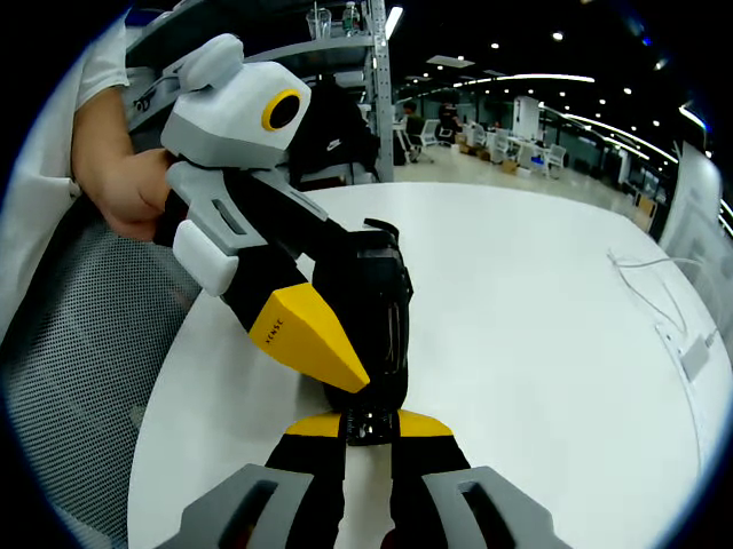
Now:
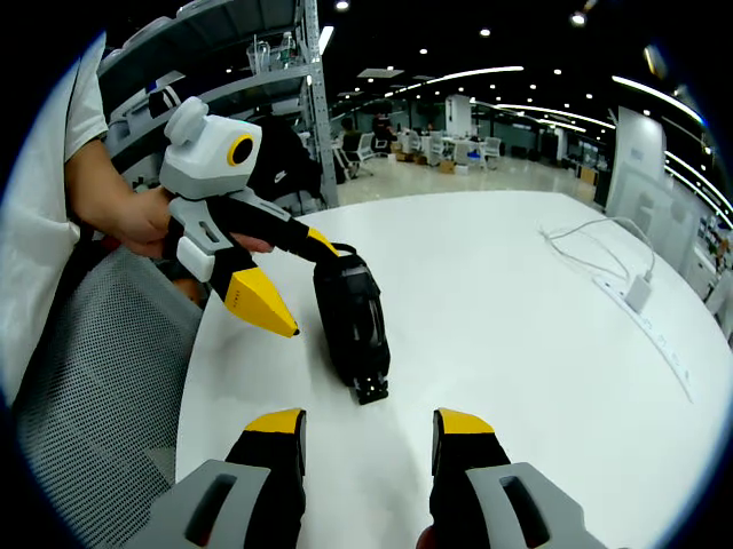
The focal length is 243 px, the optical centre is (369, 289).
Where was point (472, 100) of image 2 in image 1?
[541, 104]
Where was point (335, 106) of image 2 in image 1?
[401, 89]
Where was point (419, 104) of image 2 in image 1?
[488, 100]
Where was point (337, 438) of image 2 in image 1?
hidden
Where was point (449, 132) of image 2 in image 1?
[515, 132]
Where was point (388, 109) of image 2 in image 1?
[456, 99]
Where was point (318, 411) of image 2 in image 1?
hidden
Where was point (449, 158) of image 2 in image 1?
[513, 159]
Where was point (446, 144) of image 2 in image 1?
[510, 144]
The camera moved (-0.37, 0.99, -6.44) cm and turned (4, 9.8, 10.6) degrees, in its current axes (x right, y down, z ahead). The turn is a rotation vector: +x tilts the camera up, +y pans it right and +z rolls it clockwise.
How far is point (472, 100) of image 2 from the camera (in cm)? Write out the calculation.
Match in image 1: (541, 104)
Lens distortion: too large to triangulate
Depth by eye ≈ 375.4 cm
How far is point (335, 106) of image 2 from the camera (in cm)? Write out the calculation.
Match in image 1: (401, 89)
Lens distortion: too large to triangulate
Depth by eye ≈ 415.9 cm
